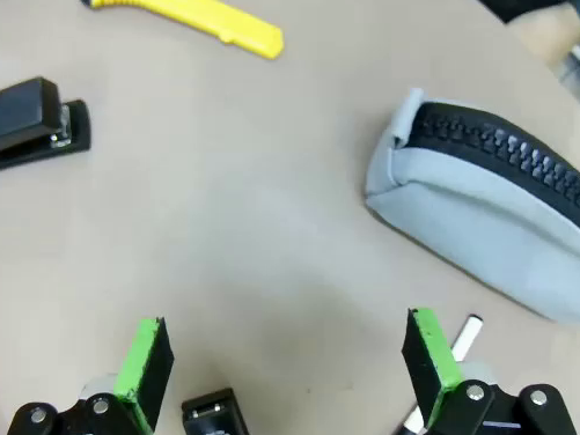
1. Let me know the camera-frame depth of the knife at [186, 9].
~9.5 inches
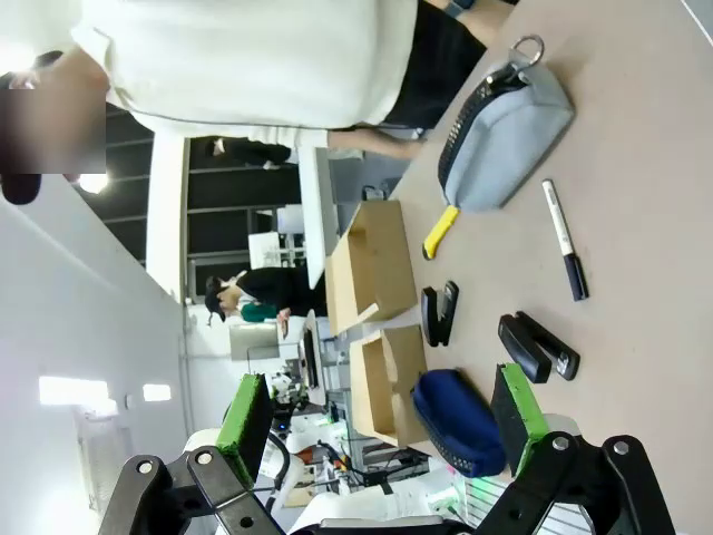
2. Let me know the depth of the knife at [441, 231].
~26.8 inches
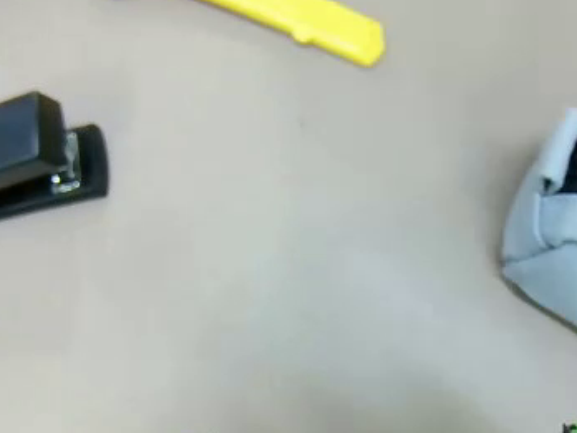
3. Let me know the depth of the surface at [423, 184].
~10.1 inches
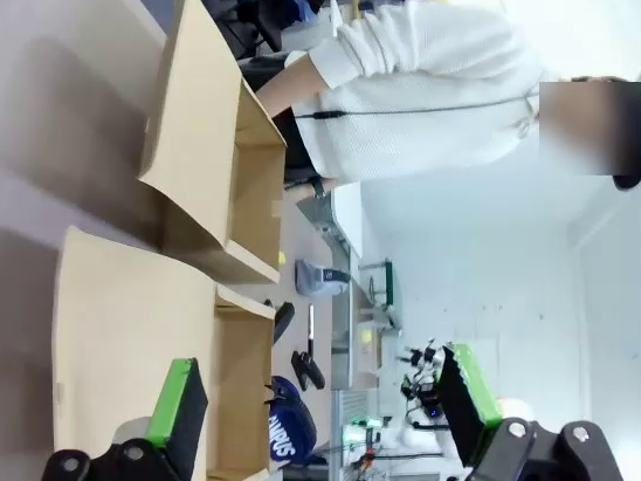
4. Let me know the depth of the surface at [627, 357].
~97.6 inches
